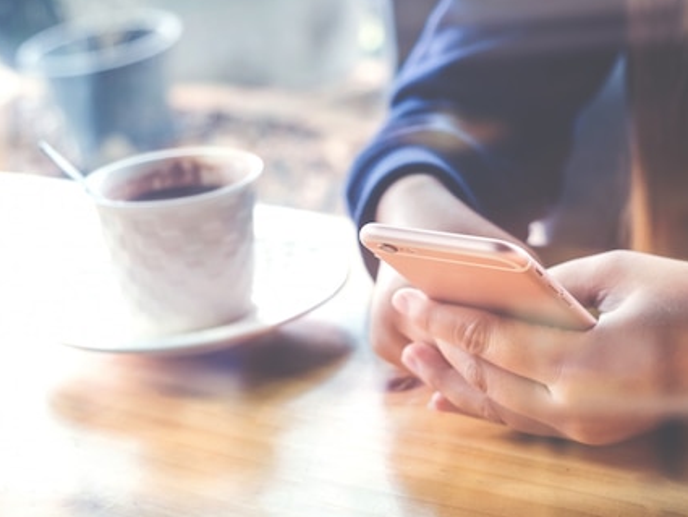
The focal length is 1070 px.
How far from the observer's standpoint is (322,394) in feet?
1.73

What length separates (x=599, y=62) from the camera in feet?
2.67

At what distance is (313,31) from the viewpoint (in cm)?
219

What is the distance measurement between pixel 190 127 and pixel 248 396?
5.02 ft

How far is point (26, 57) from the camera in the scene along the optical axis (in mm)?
2316

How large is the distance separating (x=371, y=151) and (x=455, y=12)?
0.56ft

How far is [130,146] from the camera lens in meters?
1.74

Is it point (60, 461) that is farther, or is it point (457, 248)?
point (60, 461)

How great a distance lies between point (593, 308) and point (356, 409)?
0.12m

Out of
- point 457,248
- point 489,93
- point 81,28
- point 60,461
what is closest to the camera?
point 457,248

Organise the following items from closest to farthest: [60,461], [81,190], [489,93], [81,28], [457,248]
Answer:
[457,248] → [60,461] → [81,190] → [489,93] → [81,28]

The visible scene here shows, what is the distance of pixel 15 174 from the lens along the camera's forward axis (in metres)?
0.87

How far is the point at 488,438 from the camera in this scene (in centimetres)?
47

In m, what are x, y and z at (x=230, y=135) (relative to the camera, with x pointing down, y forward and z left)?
(-0.23, 1.96, 0.21)

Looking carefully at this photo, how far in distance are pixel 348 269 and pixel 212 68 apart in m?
1.67

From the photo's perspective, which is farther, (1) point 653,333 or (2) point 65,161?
(2) point 65,161

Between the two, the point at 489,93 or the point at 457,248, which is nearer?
the point at 457,248

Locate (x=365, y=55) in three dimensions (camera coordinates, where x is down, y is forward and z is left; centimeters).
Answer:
(-40, 213, -4)

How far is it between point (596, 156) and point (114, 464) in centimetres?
54

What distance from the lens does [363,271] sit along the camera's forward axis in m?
0.65

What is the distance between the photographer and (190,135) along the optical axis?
77.0 inches

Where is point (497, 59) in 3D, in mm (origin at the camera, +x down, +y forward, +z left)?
(-140, 746, -108)

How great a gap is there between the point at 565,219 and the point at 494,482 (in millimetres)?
448
